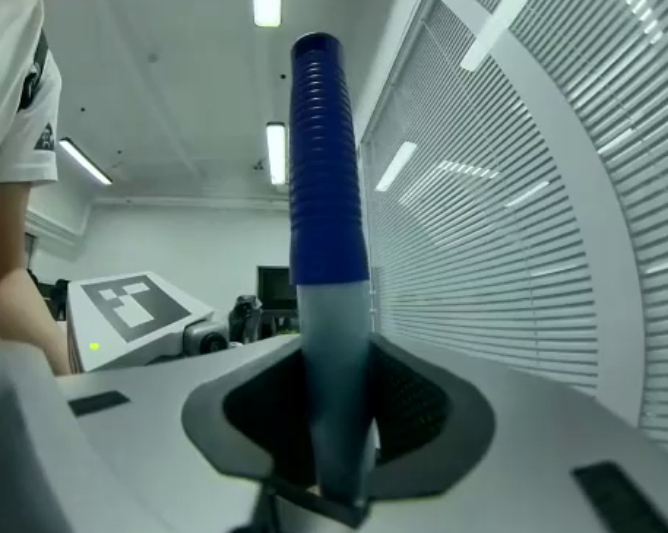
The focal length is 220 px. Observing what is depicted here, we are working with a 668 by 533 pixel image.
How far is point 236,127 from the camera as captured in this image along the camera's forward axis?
259.6 centimetres

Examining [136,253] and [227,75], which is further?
[136,253]

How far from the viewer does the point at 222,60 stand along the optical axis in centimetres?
159.3

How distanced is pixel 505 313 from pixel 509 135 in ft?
1.445

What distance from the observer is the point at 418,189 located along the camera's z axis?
0.857 meters

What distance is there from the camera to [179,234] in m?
3.488

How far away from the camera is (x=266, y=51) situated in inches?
62.33

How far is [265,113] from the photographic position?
2420mm

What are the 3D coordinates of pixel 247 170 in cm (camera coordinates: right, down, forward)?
(-155.1, -167.0, 352.0)

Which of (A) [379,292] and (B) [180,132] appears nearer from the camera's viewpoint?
(A) [379,292]

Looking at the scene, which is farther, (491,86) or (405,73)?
(405,73)

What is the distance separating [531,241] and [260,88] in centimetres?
294.4

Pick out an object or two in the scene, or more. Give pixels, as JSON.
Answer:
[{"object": "pole", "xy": [335, 351]}, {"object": "blue grip", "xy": [328, 167]}]

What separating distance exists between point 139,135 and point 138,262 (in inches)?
85.87

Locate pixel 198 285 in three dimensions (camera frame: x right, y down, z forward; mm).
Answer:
(-2322, 386, 3505)

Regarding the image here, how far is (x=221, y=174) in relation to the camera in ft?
11.572

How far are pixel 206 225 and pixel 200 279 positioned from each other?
964 mm

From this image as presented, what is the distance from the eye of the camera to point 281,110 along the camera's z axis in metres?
2.418
